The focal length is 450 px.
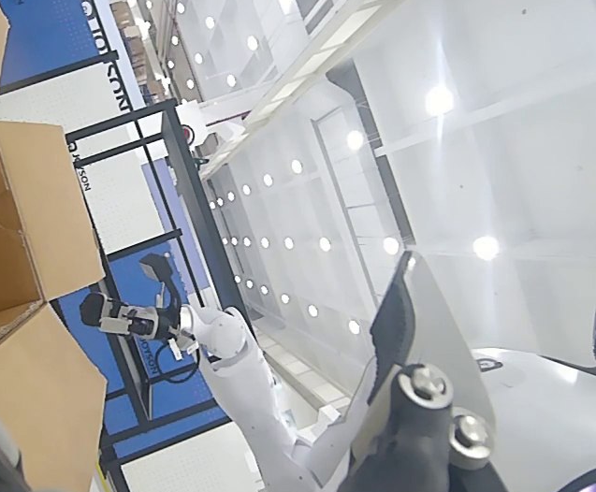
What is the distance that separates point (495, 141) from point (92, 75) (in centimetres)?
413.8

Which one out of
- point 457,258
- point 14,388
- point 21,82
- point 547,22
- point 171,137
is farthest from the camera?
point 457,258

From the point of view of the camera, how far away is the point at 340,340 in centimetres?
719.4

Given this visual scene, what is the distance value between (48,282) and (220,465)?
3.228 metres

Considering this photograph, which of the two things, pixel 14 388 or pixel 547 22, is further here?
pixel 547 22

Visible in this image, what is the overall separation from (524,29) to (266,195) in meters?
4.268

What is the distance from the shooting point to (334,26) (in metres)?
5.521

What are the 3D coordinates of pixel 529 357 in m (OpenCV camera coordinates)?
(0.236, 0.116, 0.530)

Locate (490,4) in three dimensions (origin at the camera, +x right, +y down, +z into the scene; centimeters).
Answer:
(191.2, -242.4, 491.6)

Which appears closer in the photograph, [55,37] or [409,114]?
[55,37]

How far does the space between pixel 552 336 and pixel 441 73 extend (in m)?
2.992

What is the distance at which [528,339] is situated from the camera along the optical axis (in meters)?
5.259

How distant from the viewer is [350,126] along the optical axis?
6.466m

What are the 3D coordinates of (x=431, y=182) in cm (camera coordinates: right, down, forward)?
(155.4, -75.5, 583.7)

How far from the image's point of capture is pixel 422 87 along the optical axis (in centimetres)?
568.5

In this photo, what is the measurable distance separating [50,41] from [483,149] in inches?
174.56

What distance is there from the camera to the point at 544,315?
5.102 metres

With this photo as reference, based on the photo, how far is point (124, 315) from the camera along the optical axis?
27.22 inches

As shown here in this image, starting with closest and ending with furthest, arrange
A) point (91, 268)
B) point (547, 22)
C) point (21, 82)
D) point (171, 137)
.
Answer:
1. point (91, 268)
2. point (171, 137)
3. point (21, 82)
4. point (547, 22)

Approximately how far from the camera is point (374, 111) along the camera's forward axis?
20.194 ft

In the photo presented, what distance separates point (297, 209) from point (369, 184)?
1409mm

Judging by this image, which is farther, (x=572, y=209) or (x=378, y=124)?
(x=378, y=124)

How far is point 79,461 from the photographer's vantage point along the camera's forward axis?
29.6 centimetres
